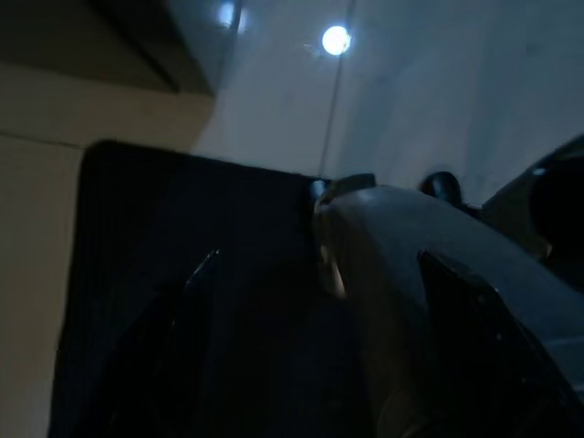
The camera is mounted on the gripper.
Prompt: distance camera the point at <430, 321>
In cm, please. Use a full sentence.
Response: The estimated depth of the point at <430, 321> from the camera is 10.7 centimeters.

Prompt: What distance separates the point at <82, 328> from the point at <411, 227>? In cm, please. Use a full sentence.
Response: distance from the point at <82, 328> to the point at <411, 227> is roughly 64.8 centimeters

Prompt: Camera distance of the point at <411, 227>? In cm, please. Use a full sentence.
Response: The point at <411, 227> appears at a camera distance of 17.4 centimeters.

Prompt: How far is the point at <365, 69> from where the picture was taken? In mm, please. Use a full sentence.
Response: Along the camera's viewing axis, the point at <365, 69> is 608 millimeters out.

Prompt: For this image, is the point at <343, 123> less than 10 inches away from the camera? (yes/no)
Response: No.

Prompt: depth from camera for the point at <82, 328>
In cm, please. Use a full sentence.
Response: The point at <82, 328> has a depth from the camera of 63.3 centimeters.

